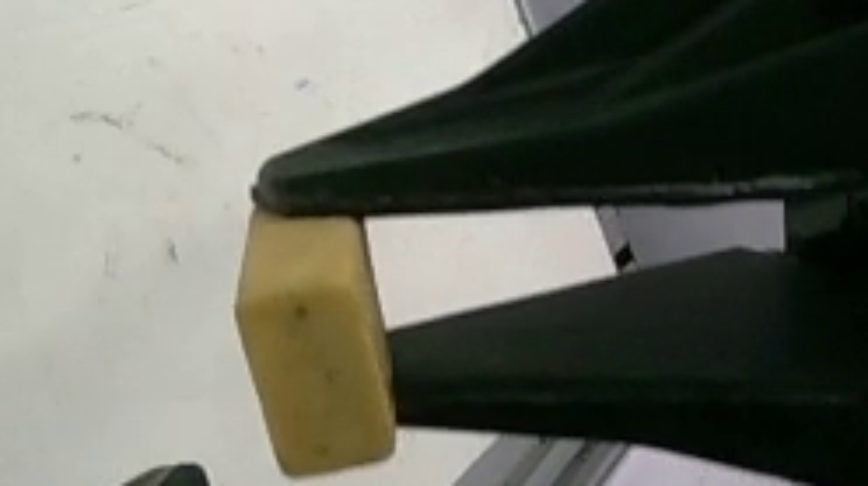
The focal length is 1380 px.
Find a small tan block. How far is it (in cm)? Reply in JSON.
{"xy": [309, 309], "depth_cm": 13.9}
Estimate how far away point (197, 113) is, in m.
0.361
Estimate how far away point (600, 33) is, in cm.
17.8
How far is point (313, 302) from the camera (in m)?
0.138
